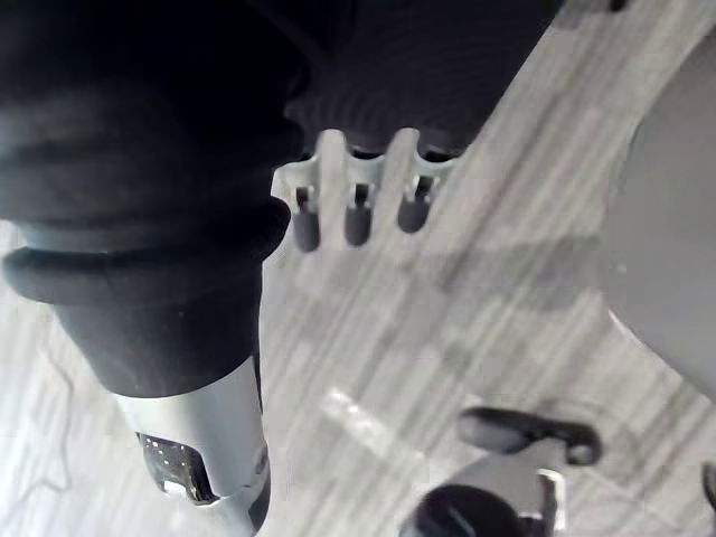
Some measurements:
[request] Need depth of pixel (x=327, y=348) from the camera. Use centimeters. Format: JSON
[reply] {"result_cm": 68.1}
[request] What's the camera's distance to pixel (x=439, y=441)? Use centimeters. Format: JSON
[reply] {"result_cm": 57.6}
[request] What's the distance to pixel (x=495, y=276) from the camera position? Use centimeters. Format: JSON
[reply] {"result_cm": 54.4}
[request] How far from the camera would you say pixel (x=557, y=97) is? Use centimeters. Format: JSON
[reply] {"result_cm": 51.3}
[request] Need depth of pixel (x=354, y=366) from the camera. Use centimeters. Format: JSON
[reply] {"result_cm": 65.3}
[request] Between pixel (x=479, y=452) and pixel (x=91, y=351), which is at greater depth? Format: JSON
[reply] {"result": "pixel (x=479, y=452)"}
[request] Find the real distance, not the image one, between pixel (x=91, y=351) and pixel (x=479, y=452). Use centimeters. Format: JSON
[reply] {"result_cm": 61.4}
